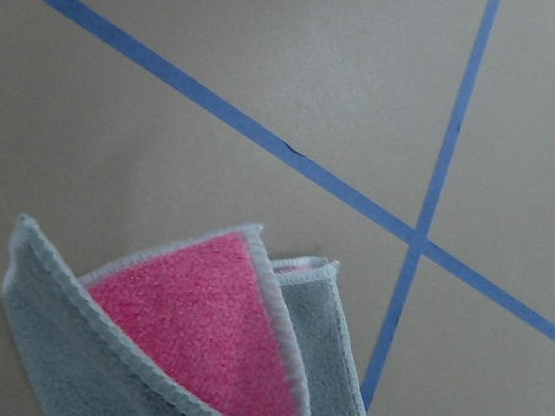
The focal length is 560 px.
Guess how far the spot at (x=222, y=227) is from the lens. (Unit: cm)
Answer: 27.2
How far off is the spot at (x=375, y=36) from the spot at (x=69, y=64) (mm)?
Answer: 179
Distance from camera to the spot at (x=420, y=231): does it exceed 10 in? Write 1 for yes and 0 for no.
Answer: 1
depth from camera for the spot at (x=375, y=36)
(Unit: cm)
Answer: 33.5
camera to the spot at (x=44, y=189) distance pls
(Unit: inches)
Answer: 9.2
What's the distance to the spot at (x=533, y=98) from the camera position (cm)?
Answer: 40.1
